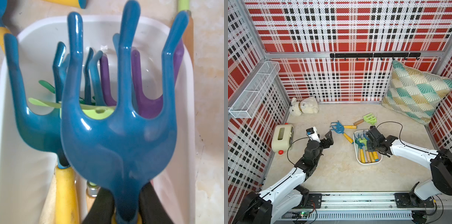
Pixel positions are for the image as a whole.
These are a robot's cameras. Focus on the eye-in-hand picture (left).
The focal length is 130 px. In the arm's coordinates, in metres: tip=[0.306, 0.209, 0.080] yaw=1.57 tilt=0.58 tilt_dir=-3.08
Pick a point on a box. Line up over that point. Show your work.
Box: pixel (8, 164)
Spot straight below the gripper: (125, 181)
Gap right in the picture ≈ -0.101 m
Gap up in the picture ≈ 0.008 m
Picture right, in the arm's axes = (cos(yaw), sin(yaw)) = (cos(1.57), sin(1.57)) = (0.001, 1.000)
Picture up, in the arm's axes = (-sin(yaw), cos(yaw)) = (-1.000, 0.001)
Move = gap right × picture right + gap up × picture up = -0.101 × (0.001, 1.000) + 0.008 × (-1.000, 0.001) = (-0.008, -0.101) m
New position = tip + move = (0.306, 0.209) + (-0.008, -0.101) = (0.298, 0.108) m
Distance to move = √((-0.008)² + (-0.101)²) = 0.101 m
Lined up already (within 0.02 m)? 0.101 ≥ 0.02, so no
